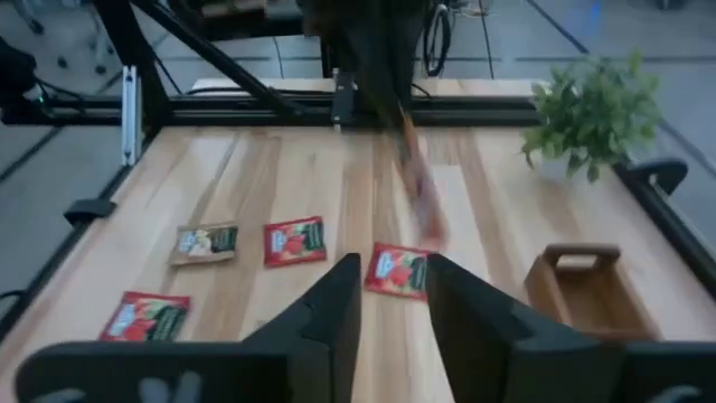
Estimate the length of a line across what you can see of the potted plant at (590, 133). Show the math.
Physical size ≈ 15.4 cm
Edge pixels: (588, 59), (592, 182)
Apparent size = √((592 − 588)² + (182 − 59)²) = 123 px
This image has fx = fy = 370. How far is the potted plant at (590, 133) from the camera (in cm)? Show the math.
Distance from the camera = focal length × physical size / apparent size = 370 × 15.4 / 123 = 46.3 cm
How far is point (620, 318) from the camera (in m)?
0.340
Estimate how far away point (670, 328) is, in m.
0.359
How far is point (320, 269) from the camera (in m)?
0.413
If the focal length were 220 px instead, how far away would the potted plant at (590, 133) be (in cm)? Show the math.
Distance from the camera = focal length × physical size / apparent size = 220 × 15.4 / 123 = 27.5 cm
